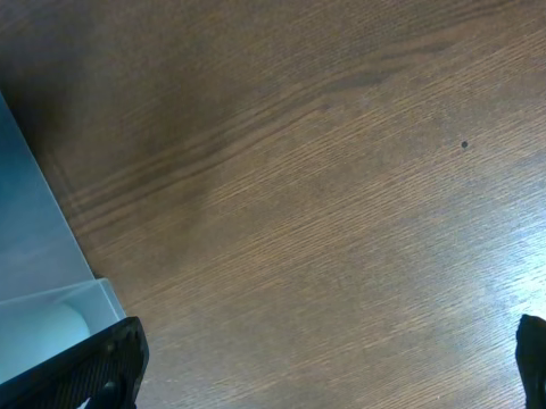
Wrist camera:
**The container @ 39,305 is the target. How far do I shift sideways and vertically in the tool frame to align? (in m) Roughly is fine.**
0.21 left; 0.11 down

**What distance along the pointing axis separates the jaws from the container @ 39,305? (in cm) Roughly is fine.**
14

